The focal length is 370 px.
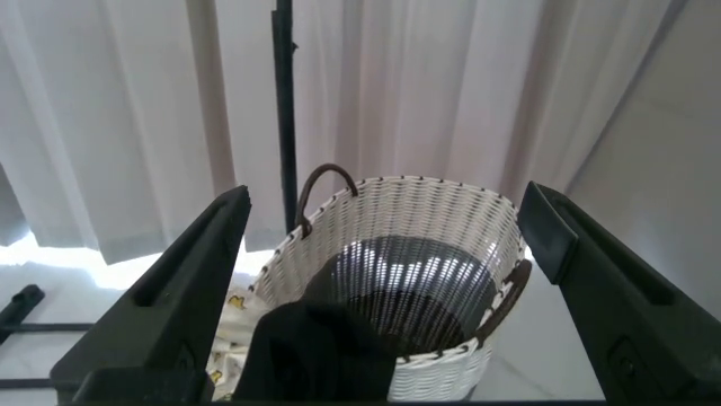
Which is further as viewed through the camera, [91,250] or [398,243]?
[91,250]

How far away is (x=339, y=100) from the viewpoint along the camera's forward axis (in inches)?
33.91

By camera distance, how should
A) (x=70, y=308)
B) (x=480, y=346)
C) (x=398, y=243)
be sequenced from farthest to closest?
(x=70, y=308)
(x=398, y=243)
(x=480, y=346)

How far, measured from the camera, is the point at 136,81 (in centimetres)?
83.4

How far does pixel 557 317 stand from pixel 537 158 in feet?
1.52

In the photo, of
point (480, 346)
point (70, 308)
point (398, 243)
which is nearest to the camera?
point (480, 346)

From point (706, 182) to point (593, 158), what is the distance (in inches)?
11.84

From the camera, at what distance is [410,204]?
2.422 ft

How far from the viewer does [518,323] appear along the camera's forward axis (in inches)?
39.72

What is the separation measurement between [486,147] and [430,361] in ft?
2.37

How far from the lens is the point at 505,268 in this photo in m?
0.63

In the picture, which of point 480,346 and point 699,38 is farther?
point 699,38

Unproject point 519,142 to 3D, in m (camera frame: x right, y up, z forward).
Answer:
(0.455, 0.168, 1.011)

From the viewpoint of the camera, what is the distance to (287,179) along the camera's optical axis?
1.993 feet

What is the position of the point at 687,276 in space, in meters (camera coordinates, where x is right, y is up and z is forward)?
(0.801, -0.178, 0.866)

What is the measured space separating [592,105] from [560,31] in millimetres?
233

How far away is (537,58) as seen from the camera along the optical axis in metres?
0.90

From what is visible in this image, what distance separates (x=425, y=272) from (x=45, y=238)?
3.547 ft

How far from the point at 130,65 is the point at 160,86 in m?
0.07

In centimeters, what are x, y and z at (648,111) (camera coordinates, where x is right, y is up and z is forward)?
(80.5, 25.3, 99.0)

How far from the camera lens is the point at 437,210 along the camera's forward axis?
0.75 meters

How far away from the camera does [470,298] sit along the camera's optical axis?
0.77 metres
